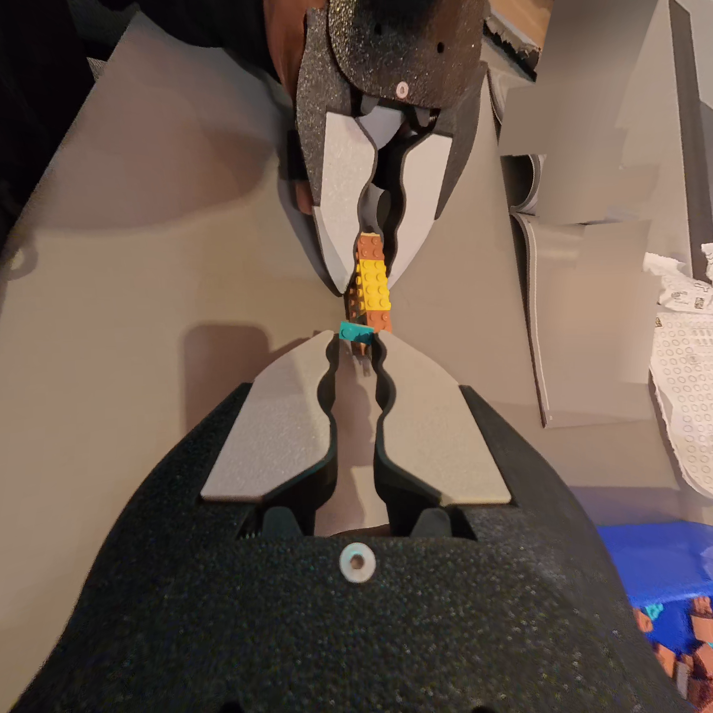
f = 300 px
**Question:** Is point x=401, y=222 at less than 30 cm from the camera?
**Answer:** Yes

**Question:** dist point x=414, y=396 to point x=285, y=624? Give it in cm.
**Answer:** About 6.1 cm apart.

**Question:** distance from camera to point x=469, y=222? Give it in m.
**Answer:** 0.257 m from the camera.

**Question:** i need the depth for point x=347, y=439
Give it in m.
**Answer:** Estimated at 0.192 m.

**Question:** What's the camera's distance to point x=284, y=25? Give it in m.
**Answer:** Point x=284, y=25 sits about 0.150 m away.

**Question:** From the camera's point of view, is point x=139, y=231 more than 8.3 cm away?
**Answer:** Yes

